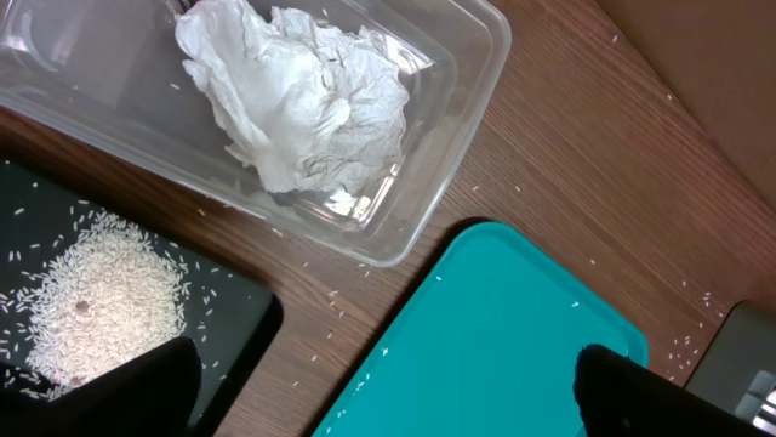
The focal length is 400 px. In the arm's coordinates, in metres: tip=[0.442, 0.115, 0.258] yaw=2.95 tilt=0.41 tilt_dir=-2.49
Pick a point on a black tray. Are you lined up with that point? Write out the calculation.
Black tray: at (244, 321)
Where the gripper would land: (306, 213)
Gap right in the image ~ -0.055 m
Gap up in the image ~ -0.093 m
Image right, in the arm's axes = (cos(yaw), sin(yaw)) = (cos(2.95), sin(2.95)) = (-0.982, 0.190)
Image up, in the arm's axes = (-sin(yaw), cos(yaw)) = (-0.190, -0.982)
Move = gap right * image right + gap up * image up = -0.055 * (-0.982, 0.190) + (-0.093) * (-0.190, -0.982) = (0.072, 0.081) m
New position = tip + move = (0.442, 0.115) + (0.072, 0.081) = (0.514, 0.196) m
Length of the move = sqrt(0.072**2 + 0.081**2) = 0.108 m
Lined up (within 0.02 m)? 0.108 >= 0.02, so no
